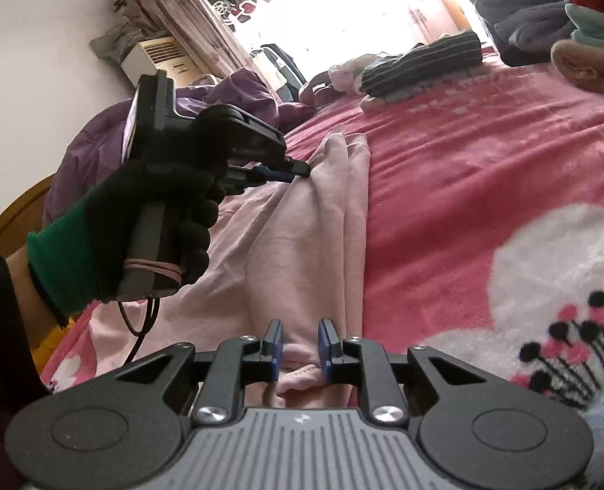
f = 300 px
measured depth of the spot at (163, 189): 0.178 m.
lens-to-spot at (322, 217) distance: 0.203 m.
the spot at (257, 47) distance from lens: 2.559 m.
